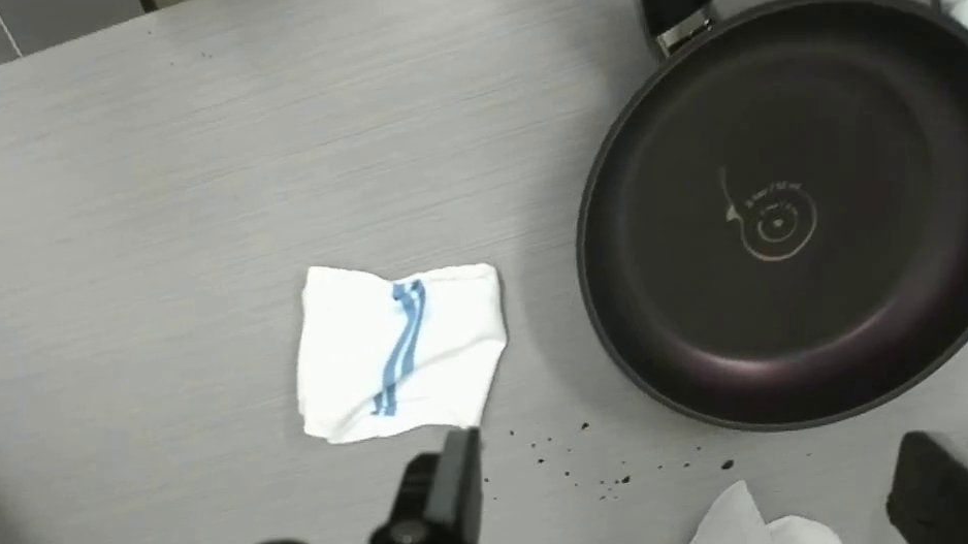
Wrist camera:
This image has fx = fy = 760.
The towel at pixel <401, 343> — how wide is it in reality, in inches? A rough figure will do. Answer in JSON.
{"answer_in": 7}
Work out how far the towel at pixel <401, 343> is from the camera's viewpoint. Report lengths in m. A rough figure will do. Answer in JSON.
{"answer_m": 0.61}
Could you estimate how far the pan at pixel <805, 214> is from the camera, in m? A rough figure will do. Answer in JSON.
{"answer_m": 0.56}
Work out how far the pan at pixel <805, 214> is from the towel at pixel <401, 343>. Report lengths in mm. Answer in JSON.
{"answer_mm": 327}
